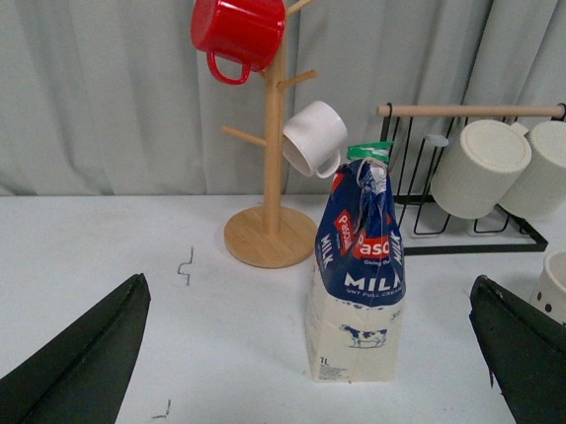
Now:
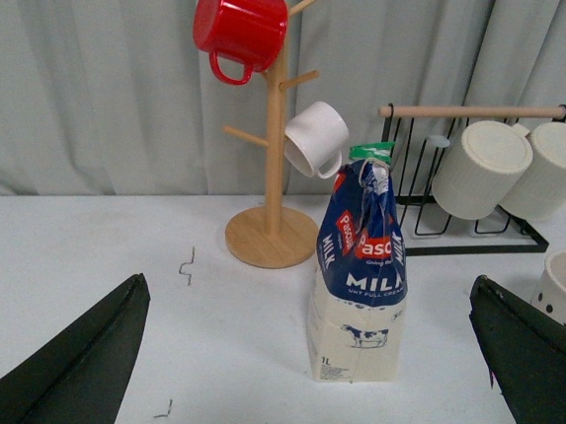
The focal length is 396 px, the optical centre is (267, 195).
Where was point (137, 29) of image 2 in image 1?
[135, 28]
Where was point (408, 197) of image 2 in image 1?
[407, 197]
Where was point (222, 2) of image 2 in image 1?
[219, 2]
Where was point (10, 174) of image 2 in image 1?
[8, 174]
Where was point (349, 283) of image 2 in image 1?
[347, 283]
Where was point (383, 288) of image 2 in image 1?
[381, 288]
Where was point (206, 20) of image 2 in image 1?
[204, 19]
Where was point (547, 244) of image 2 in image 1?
[546, 243]
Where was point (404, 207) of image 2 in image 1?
[403, 206]
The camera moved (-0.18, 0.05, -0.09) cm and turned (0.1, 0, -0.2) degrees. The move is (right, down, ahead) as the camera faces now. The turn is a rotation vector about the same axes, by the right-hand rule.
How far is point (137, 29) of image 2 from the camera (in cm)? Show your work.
Match in image 1: (135, 28)
Lens distortion: small
With the camera's turn undone = (135, 28) rotated by (-0.1, 0, 0.2) degrees = (136, 28)
Parallax in x = 136 − 137 = -1 px, too small to triangulate
Depth by eye ≈ 45.8 cm
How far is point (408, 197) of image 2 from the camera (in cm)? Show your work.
Match in image 1: (407, 197)
Lens distortion: small
With the camera's turn undone = (407, 197) rotated by (-0.1, 0, 0.2) degrees = (407, 198)
Parallax in x = 407 − 408 = -1 px, too small to triangulate
Depth by eye ≈ 58.0 cm
